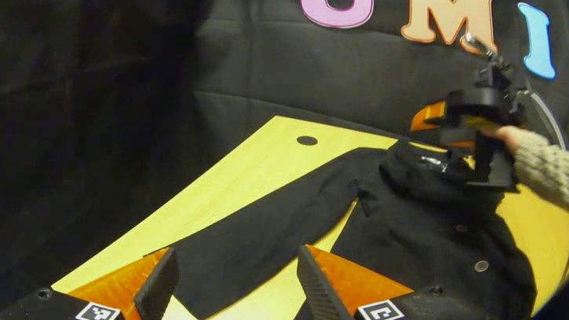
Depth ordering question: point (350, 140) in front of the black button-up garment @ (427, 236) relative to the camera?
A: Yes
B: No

B: No

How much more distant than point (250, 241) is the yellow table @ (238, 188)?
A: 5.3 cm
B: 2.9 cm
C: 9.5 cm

C: 9.5 cm

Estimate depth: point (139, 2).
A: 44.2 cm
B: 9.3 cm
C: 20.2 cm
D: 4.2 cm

A: 44.2 cm

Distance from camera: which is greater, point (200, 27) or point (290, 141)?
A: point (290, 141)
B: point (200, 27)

B: point (200, 27)

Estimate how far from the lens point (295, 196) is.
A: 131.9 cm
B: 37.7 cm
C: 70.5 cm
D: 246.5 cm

B: 37.7 cm

